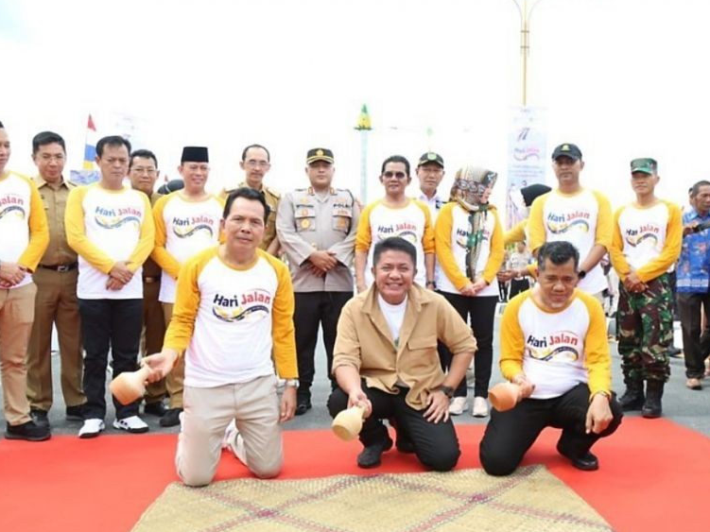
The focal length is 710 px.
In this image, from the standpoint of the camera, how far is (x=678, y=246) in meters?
4.32

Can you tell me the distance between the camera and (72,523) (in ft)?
8.86

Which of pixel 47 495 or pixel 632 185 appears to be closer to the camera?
pixel 47 495

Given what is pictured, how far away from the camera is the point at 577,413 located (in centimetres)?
321

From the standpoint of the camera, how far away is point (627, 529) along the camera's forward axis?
248 centimetres

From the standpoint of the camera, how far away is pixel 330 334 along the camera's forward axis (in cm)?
474

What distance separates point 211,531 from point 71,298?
7.73 feet

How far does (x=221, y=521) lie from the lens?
8.66 ft

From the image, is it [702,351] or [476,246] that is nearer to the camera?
[476,246]

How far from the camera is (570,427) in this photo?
3.29 m

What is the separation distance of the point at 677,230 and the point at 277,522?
122 inches

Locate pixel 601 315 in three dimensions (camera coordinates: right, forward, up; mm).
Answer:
(1175, 3315, -234)

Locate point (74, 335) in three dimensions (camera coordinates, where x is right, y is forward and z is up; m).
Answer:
(-1.73, 4.47, -0.43)

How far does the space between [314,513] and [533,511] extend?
83 centimetres

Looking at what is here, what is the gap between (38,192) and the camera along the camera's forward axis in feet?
13.3

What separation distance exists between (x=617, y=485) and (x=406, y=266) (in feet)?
4.40

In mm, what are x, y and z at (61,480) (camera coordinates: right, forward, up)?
(-1308, 3241, -960)

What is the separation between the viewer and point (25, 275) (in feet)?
12.9

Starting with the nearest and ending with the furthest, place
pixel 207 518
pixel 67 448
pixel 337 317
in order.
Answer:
pixel 207 518 < pixel 67 448 < pixel 337 317

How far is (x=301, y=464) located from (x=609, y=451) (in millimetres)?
1567

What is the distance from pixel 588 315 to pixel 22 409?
10.2 ft

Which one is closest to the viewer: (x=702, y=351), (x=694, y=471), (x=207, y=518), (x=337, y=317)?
(x=207, y=518)

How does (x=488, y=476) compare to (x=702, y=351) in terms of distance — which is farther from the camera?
(x=702, y=351)
